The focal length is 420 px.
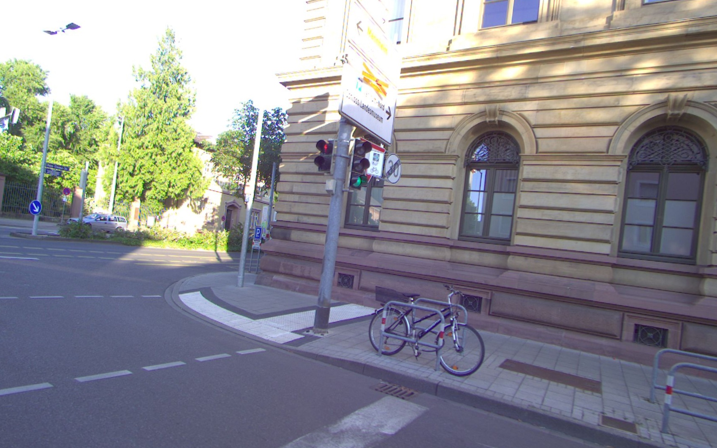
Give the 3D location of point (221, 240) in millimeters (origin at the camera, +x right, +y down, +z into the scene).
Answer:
(-8804, 1049, 26474)

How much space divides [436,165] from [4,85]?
232 ft

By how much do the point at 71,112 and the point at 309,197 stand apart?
61028mm

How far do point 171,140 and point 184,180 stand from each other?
3.94 metres

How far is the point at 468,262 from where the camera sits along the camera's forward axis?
9392 millimetres

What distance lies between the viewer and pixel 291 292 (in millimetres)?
10923

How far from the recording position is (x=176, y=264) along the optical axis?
1593cm

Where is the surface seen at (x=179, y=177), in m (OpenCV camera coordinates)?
(-17.55, -4.42, 40.42)

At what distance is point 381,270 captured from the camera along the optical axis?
388 inches

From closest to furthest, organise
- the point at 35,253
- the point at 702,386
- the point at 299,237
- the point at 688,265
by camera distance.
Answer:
the point at 702,386, the point at 688,265, the point at 299,237, the point at 35,253

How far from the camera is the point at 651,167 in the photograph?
26.8 feet

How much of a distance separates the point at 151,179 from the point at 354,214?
35.1 meters

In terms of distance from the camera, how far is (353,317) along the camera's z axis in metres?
8.60

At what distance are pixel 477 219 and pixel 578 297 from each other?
2.72 meters

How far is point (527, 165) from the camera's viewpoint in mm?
8730

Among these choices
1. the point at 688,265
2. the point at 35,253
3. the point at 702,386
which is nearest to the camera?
the point at 702,386

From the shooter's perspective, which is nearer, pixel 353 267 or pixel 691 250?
pixel 691 250

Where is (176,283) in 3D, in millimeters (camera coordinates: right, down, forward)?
(-5060, 1609, 11354)

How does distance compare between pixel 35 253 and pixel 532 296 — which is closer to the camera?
pixel 532 296

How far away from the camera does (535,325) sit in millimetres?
8227

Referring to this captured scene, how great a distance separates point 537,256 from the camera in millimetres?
8369

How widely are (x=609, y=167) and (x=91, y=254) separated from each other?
15915 millimetres

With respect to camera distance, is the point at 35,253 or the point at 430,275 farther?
the point at 35,253
